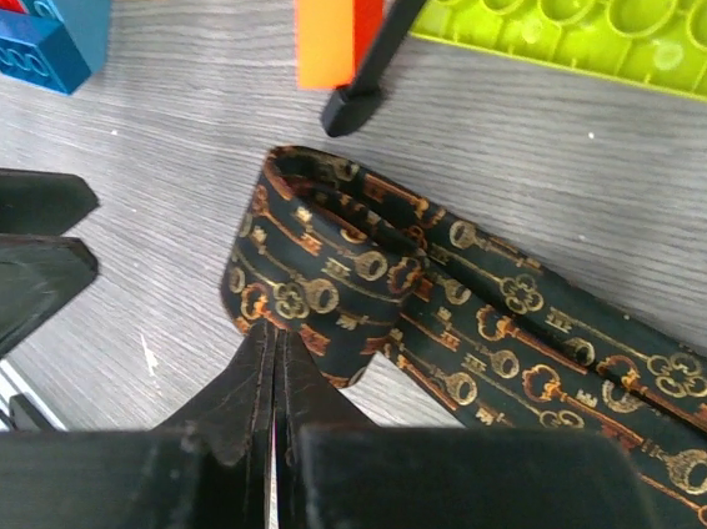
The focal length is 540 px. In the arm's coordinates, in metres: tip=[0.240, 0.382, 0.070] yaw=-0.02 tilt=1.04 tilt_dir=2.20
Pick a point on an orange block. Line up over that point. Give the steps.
Orange block: pixel (339, 4)
Spot straight below the gripper: (390, 315)
Offset right in the image ≈ -0.007 m
Offset up in the image ≈ 0.099 m
Image right, in the arm's axes = (cos(yaw), sin(yaw)) = (cos(-0.02), sin(-0.02)) = (1.000, -0.020)
Image up, in the arm's axes = (-sin(yaw), cos(yaw)) = (0.020, 1.000)
Move = offset right * image right + offset up * image up = -0.007 * (1.000, -0.020) + 0.099 * (0.020, 1.000) = (-0.005, 0.099) m
Target = tip + move = (0.240, 0.382) + (-0.005, 0.099) = (0.235, 0.481) m
Distance to move = sqrt((-0.005)^2 + 0.099^2) = 0.099 m
Lined up already (within 0.02 m)? 0.099 >= 0.02, so no
